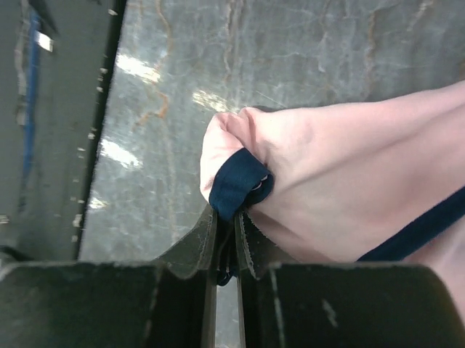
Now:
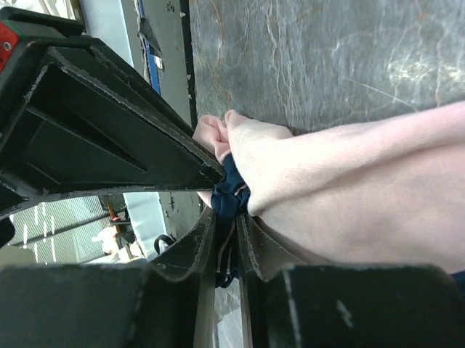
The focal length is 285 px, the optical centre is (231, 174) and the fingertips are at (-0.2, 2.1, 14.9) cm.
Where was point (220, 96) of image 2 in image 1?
[151, 97]
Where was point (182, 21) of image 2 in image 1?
[110, 18]
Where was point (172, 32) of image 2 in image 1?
[89, 21]
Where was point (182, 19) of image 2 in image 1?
[112, 17]
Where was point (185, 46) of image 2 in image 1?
[109, 41]
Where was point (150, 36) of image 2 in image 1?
[45, 12]
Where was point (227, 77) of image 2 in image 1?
[167, 83]
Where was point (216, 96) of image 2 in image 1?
[145, 96]
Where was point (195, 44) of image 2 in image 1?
[124, 44]
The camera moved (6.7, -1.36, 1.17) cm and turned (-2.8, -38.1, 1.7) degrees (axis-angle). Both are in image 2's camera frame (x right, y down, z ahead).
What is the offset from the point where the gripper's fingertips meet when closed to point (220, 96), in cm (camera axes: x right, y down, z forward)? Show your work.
In image 1: (151, 97)
Lens distortion: small
Without the rotation = (151, 97) rotated by (2.8, 38.1, -1.7) degrees = (346, 78)
Shift in x = 346 − 220 = 126 px
Pixels from centre = 346 − 231 = 115 px
Depth = (focal length × move right − pixels from centre × move ahead) ÷ shift = (285 × 6.7 − 115 × 1.17) ÷ 126 = (1909.5 − 134.55) ÷ 126 = 1774.95 ÷ 126 = 14.1 cm
Right of the camera = (x − centre x) × depth ÷ focal length = (220 − 231) × 14.1 ÷ 285 = -0.5 cm
Down from the camera = (y − centre y) × depth ÷ focal length = (96 − 174) × 14.1 ÷ 285 = -3.9 cm
From the fingertips = (right, down, depth) − fingertips = (-0.5, -3.9, 14.1) − (-0.2, 2.1, 14.9) = (-0.3, -6.0, -0.8) cm
Would closing now pinch that exact spot? no
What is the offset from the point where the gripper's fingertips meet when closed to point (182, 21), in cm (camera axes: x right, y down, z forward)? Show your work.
In image 1: (110, 18)
Lens distortion: small
Without the rotation = (110, 18) rotated by (2.8, 38.1, -1.7) degrees = (303, 9)
Shift in x = 303 − 182 = 121 px
Pixels from centre = 303 − 231 = 72 px
Depth = (focal length × move right − pixels from centre × move ahead) ÷ shift = (285 × 6.7 − 72 × 1.17) ÷ 121 = (1909.5 − 84.24) ÷ 121 = 1825.26 ÷ 121 = 15.1 cm
Right of the camera = (x − centre x) × depth ÷ focal length = (182 − 231) × 15.1 ÷ 285 = -2.6 cm
Down from the camera = (y − centre y) × depth ÷ focal length = (21 − 174) × 15.1 ÷ 285 = -8.1 cm
From the fingertips = (right, down, depth) − fingertips = (-2.6, -8.1, 15.1) − (-0.2, 2.1, 14.9) = (-2.4, -10.2, 0.2) cm
Would closing now pinch that exact spot? no
